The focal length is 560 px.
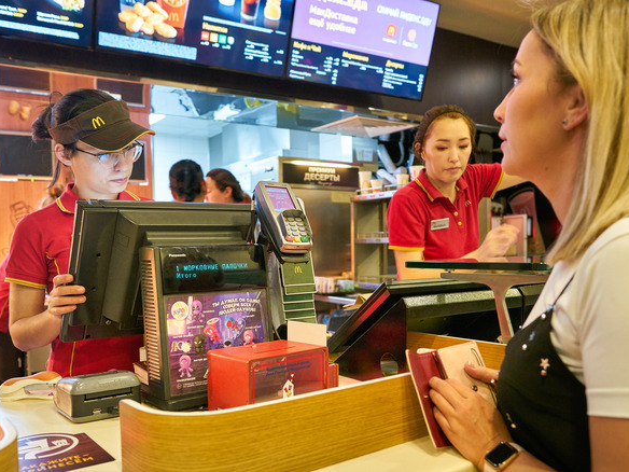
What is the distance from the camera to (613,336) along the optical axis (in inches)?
26.9

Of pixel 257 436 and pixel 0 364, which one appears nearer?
pixel 257 436

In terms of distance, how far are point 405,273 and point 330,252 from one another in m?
2.34

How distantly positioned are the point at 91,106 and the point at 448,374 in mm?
1375

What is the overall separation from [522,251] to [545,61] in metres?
2.92

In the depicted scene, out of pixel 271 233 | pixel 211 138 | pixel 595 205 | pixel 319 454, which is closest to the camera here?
pixel 595 205

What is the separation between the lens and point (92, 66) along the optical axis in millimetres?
3176

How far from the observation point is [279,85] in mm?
3822

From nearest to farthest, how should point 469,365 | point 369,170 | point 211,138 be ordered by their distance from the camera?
point 469,365 → point 369,170 → point 211,138

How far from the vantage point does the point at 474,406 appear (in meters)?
1.03

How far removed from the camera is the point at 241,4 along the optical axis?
10.8ft

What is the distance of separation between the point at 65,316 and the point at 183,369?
1.08 feet

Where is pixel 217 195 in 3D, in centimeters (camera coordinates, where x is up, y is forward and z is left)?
(29, 399, 70)

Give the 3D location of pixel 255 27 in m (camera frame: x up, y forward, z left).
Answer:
(1.26, 3.39, 0.36)

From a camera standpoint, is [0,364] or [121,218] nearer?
[121,218]

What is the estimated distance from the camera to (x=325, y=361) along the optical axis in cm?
115

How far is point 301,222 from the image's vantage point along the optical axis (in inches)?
54.2

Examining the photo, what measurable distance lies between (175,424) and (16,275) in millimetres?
1097

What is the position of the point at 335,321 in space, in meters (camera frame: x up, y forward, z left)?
(-0.43, 2.81, -0.10)

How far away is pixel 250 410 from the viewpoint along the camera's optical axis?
0.87 metres

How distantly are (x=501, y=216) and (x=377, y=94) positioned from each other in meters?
1.89

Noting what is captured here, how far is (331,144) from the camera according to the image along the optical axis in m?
5.36

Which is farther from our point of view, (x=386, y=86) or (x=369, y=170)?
(x=369, y=170)
